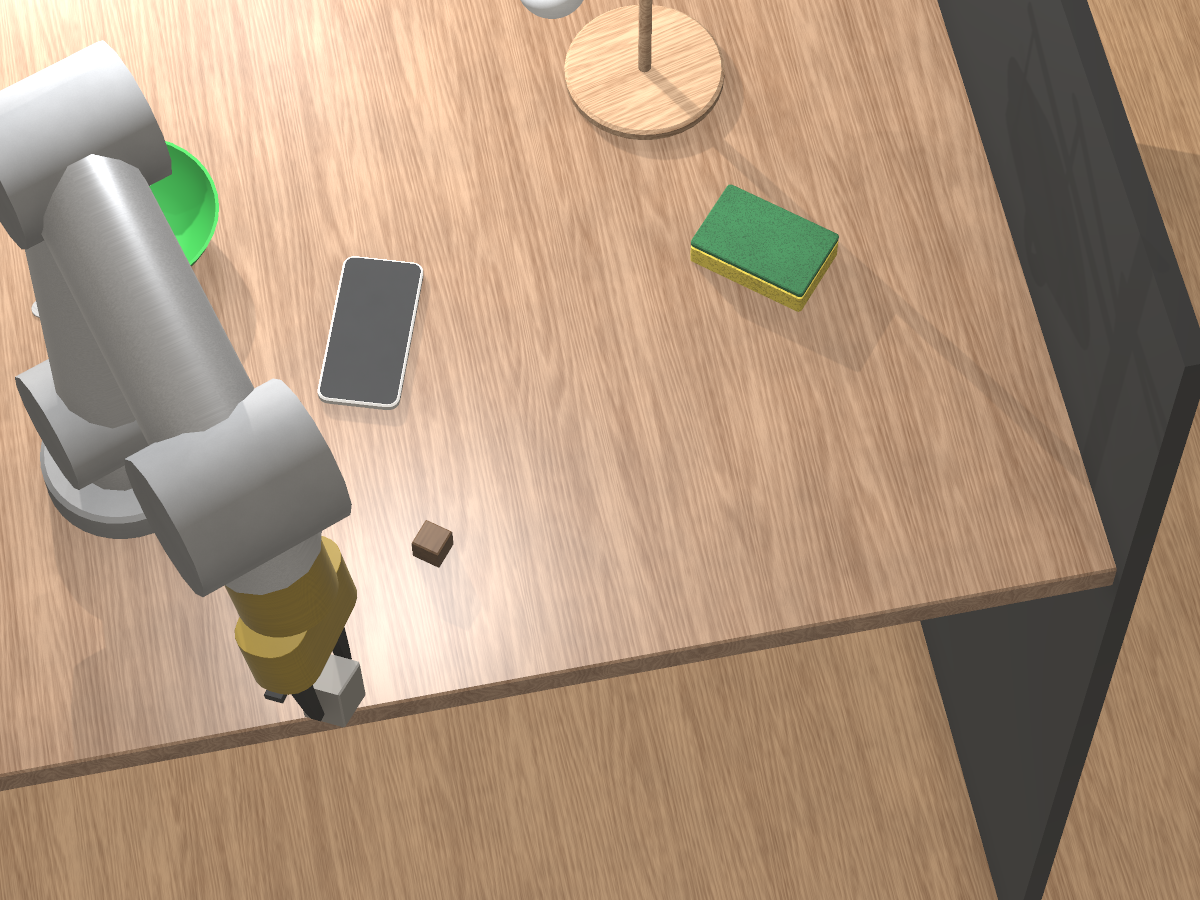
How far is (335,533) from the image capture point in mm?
2647

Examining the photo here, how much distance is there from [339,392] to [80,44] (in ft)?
1.455

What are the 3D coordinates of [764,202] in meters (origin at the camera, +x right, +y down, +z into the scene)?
(0.142, -0.213, 2.768)

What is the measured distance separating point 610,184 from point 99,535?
546mm

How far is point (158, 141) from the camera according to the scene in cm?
215.8

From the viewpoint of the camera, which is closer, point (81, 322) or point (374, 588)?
point (81, 322)

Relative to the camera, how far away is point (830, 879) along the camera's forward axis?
11.115ft

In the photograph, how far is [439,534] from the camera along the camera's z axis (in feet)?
8.589

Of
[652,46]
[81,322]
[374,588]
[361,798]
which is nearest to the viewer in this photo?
[81,322]

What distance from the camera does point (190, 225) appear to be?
2.782 m

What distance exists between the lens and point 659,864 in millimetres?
3397

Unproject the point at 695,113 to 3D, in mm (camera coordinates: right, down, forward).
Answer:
(84, -297, 2834)

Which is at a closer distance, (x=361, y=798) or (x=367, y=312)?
(x=367, y=312)

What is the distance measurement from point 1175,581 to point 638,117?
40.97 inches

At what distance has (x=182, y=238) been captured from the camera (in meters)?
2.782

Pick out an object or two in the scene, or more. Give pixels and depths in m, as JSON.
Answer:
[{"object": "sponge", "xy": [764, 247], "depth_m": 2.745}]

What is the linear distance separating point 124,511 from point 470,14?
59.4 cm

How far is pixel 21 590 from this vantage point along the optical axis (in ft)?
8.603
